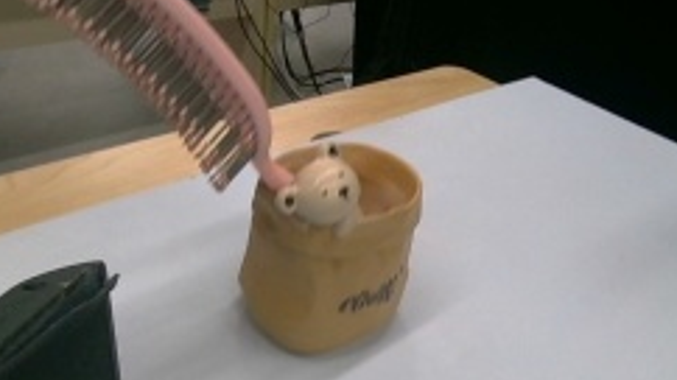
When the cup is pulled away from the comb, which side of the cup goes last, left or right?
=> Left.
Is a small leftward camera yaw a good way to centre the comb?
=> Yes.
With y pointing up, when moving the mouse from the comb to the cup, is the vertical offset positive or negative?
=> Negative.
